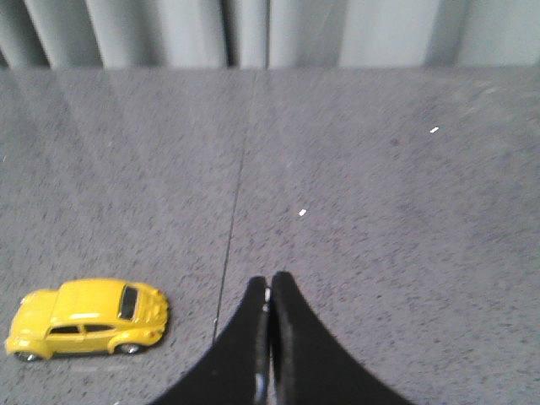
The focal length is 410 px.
> Which is nearer to us in this shot, point (304, 66) or point (352, 190)?
Options: point (352, 190) | point (304, 66)
point (352, 190)
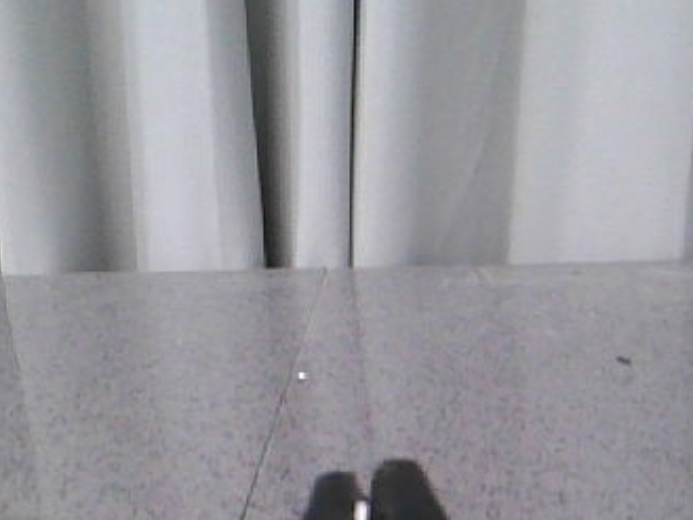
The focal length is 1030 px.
> Which is nearer to us in this shot, point (515, 266) or point (689, 493)?
Options: point (515, 266) | point (689, 493)
point (689, 493)
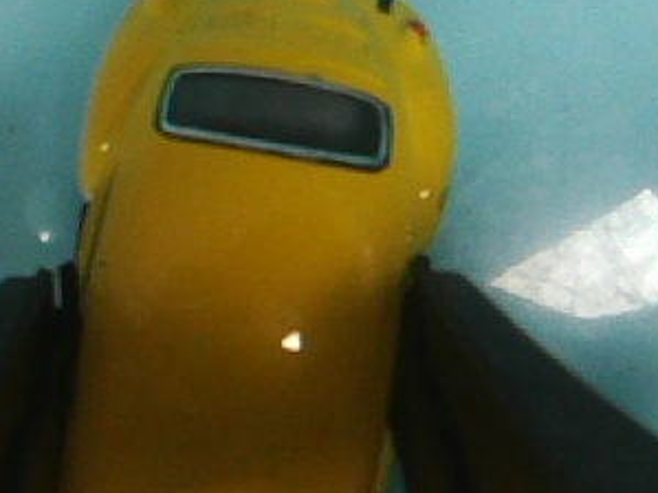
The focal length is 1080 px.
> Which is nearer to us in this shot, point (564, 119) or point (390, 348)?
Options: point (390, 348) | point (564, 119)
point (390, 348)
